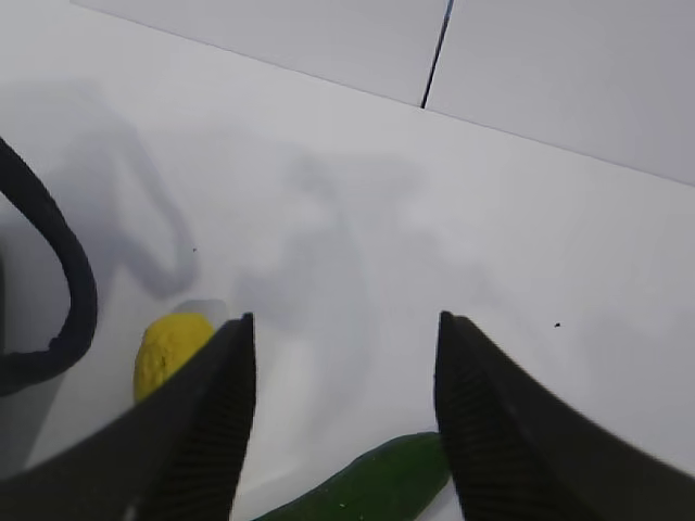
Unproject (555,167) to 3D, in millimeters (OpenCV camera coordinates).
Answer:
(167, -60, 436)

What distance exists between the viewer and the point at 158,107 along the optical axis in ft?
1.456

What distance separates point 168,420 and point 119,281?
0.291 m

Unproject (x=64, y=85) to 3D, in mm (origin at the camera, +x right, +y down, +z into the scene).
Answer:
(-240, -131, 451)

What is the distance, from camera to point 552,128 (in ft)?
1.445

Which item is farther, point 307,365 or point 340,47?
point 340,47

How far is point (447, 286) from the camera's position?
36.0cm

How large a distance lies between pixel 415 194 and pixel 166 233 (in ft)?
0.601

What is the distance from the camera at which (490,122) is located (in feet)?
1.495

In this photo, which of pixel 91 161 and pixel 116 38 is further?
pixel 116 38

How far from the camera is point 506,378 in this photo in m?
0.090

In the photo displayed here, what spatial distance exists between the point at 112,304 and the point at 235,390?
264mm

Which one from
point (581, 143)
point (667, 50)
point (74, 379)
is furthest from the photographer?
point (581, 143)

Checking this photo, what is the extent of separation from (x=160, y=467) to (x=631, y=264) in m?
0.388

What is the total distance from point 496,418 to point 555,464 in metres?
0.016

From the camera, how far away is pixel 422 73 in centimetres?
44.4

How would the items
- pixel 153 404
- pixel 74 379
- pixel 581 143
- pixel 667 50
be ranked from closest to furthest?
1. pixel 153 404
2. pixel 74 379
3. pixel 667 50
4. pixel 581 143

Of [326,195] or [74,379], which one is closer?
[74,379]

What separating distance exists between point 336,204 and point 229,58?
19.7cm

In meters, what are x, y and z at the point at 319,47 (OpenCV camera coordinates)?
(-0.026, -0.167, 0.461)

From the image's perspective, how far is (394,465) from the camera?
0.823 feet

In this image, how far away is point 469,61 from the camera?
423 mm

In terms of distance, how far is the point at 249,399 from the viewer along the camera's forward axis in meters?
0.111
